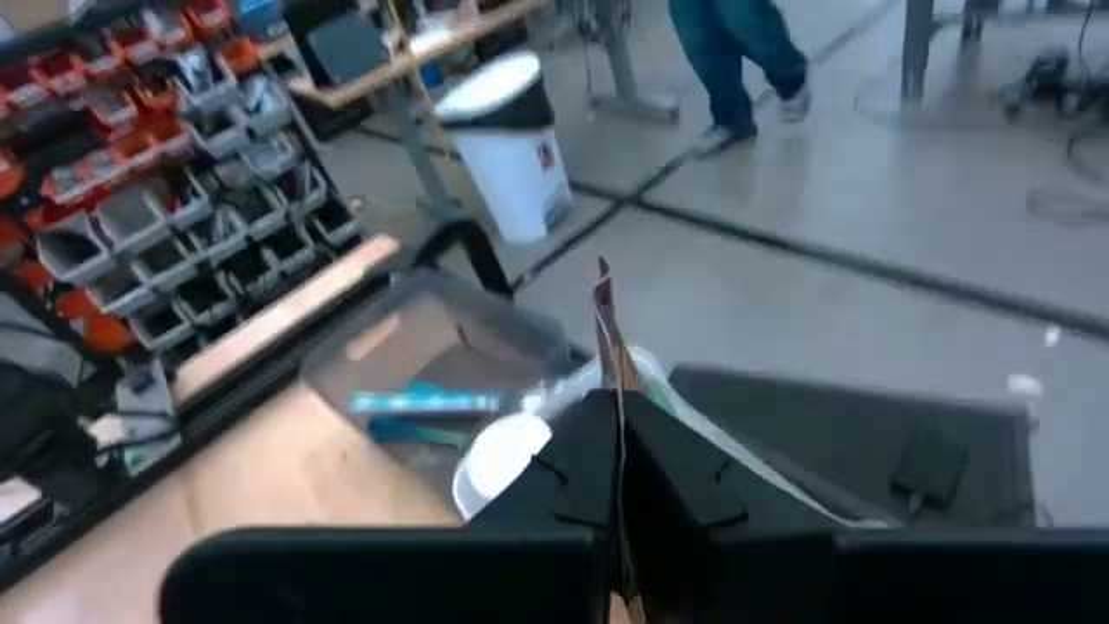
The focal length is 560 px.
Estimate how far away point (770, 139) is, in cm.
235.3
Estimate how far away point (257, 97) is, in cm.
184.6
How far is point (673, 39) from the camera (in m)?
3.554
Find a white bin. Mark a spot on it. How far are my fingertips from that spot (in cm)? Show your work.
Where the fingertips would meet: pixel (611, 411), depth ~ 10.9 cm
White bin: pixel (494, 111), depth ~ 192.0 cm
Ahead = object depth - fingertip depth = 192.0 - 10.9 = 181.1 cm
Right of the fingertips ~ -22.4 cm
Down from the fingertips ~ -72.0 cm
Straight-line distance = sqrt(ahead**2 + right**2 + down**2) = sqrt(181.1**2 + (-22.4)**2 + (-72.0)**2) = 196.2 cm
